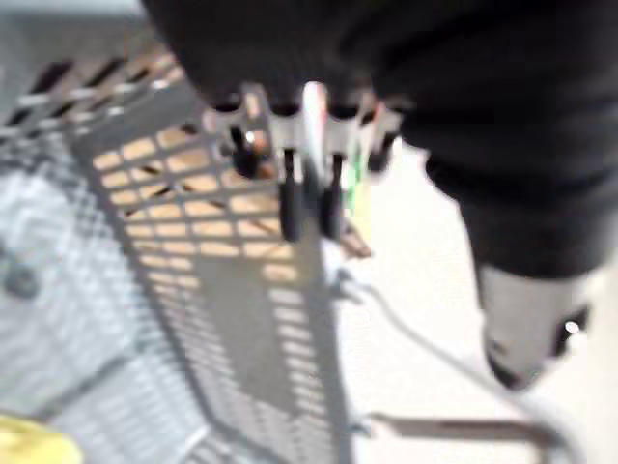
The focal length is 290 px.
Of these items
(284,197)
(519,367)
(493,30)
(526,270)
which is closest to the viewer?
(493,30)

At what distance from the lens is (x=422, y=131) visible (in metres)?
0.066

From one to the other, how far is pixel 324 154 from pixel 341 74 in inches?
2.06

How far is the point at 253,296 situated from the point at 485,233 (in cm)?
16.3

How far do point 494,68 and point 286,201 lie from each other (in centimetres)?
9.6

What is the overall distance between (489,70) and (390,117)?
0.237 ft

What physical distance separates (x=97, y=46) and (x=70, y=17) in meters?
0.012

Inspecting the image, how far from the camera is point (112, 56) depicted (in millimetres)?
79

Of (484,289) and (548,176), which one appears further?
(484,289)

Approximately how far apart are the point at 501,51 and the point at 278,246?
0.146 metres

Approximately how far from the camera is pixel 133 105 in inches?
6.47

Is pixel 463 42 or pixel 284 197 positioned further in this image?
pixel 284 197

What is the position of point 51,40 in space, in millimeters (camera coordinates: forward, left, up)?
(67, 62, 47)

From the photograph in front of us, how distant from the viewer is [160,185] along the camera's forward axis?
216mm

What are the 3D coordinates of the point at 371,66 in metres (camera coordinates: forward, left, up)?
(0.064, -0.012, 0.038)

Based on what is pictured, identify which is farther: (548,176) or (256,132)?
(256,132)

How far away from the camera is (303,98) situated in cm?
11.0

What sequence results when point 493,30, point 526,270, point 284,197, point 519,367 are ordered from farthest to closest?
point 284,197, point 519,367, point 526,270, point 493,30

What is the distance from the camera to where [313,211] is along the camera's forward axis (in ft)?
0.397

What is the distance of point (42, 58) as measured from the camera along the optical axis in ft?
0.230

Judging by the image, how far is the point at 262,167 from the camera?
0.376 feet

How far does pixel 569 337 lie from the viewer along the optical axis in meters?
0.076

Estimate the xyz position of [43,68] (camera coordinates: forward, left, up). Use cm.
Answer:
(7.4, 7.1, 4.5)
